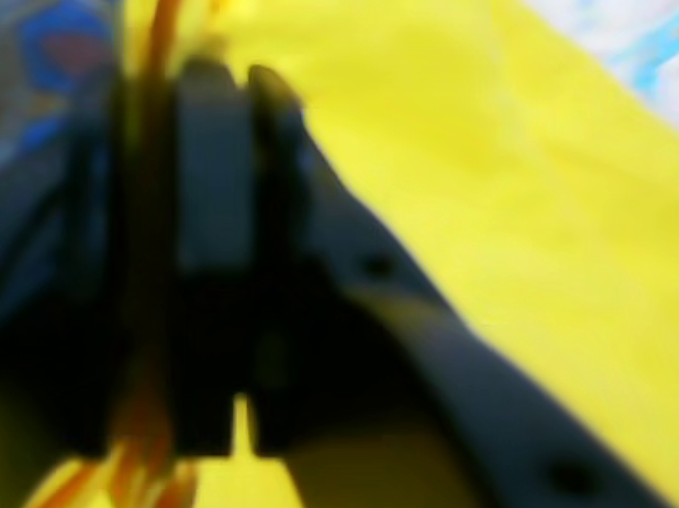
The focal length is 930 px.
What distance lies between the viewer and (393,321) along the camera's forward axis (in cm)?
8.2

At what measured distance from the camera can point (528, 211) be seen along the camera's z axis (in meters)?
0.229

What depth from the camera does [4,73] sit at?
0.484 feet

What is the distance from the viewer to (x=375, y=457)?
85mm

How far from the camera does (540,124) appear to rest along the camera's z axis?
0.228 meters

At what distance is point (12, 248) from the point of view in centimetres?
8.8
